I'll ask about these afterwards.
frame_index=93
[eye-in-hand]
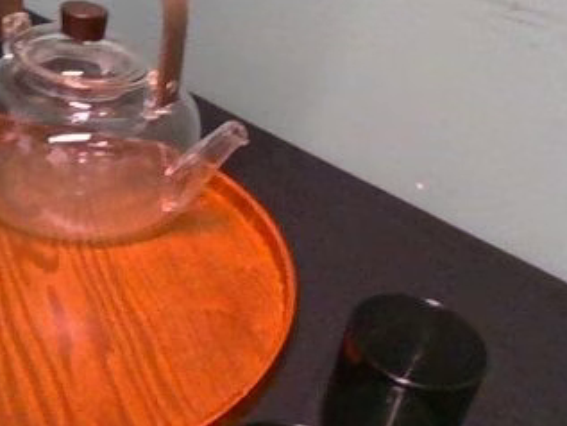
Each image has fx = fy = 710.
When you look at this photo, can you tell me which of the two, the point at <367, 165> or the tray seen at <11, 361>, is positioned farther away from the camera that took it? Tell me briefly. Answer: Looks like the point at <367, 165>.
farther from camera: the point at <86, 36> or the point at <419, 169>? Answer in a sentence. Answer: The point at <419, 169> is further.
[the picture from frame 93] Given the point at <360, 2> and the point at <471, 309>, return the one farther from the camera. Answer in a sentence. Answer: The point at <360, 2> is further away.
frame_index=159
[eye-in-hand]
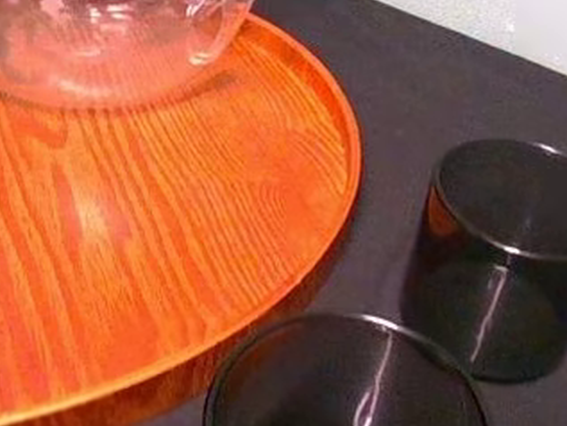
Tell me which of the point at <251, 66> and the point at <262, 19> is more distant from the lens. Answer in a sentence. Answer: The point at <262, 19>, it's more distant.
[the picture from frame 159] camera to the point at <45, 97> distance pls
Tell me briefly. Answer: Close to 0.338 m.
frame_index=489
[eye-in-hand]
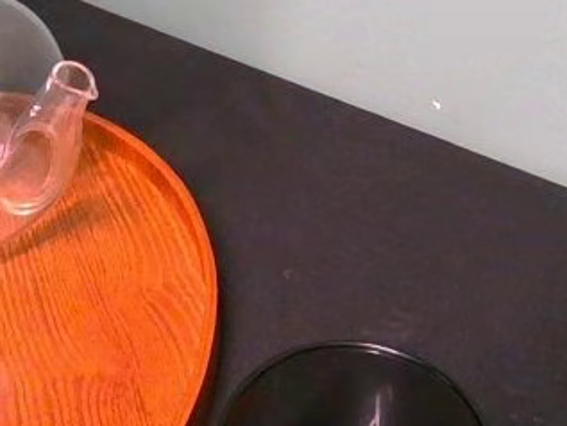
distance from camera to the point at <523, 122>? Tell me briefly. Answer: Maybe 0.361 m.
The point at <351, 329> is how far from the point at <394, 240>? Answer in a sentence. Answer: My estimate is 0.061 m.
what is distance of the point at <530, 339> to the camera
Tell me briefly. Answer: Looks like 0.270 m.
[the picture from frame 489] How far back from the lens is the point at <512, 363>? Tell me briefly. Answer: Roughly 0.259 m from the viewpoint.
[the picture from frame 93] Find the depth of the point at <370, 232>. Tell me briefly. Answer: Roughly 0.502 m.
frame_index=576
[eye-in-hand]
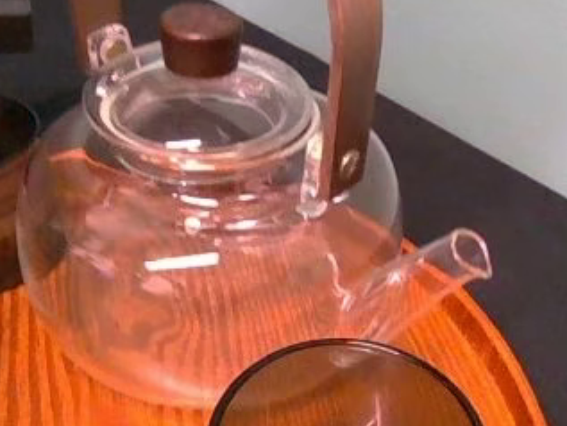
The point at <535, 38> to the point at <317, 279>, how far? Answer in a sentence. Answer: The distance is about 0.229 m.
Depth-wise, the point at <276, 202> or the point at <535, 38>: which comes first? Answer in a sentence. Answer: The point at <276, 202> is the nearer one.
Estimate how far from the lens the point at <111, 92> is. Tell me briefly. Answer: Somewhere near 0.250 m.
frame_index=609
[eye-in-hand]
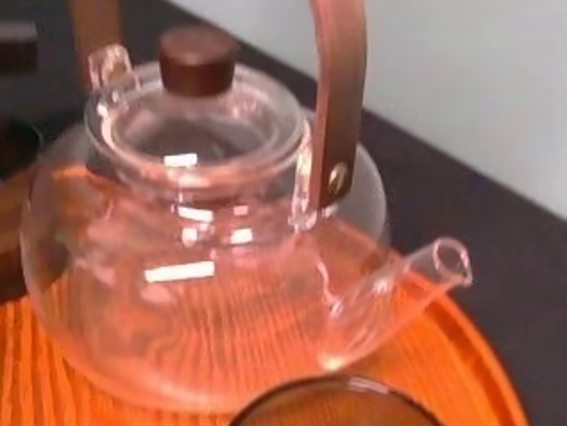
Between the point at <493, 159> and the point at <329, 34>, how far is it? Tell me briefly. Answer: Approximately 0.266 m.
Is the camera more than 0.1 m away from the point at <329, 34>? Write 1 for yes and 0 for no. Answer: 1
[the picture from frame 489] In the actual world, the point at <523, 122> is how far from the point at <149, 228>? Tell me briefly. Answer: About 0.196 m.
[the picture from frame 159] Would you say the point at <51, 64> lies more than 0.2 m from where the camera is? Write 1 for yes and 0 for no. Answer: 1
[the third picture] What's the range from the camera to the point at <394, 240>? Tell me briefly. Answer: Roughly 0.318 m from the viewpoint.
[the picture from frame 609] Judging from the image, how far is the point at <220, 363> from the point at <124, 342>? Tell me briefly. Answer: 0.035 m
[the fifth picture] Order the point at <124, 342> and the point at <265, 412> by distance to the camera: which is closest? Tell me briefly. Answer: the point at <265, 412>
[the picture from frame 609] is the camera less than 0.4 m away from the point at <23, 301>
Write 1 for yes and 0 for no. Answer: 1
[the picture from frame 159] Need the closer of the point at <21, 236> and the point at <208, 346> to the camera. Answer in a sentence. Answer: The point at <208, 346> is in front.
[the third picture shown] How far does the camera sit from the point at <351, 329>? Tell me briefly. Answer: Somewhere near 0.272 m.
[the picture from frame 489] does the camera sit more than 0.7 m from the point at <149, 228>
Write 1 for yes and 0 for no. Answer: 0
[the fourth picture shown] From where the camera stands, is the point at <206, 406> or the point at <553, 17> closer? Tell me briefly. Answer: Going with the point at <206, 406>.
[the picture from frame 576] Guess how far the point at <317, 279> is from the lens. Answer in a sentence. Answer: It's roughly 0.233 m from the lens.
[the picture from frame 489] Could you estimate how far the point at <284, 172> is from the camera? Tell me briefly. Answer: Somewhere near 0.361 m.
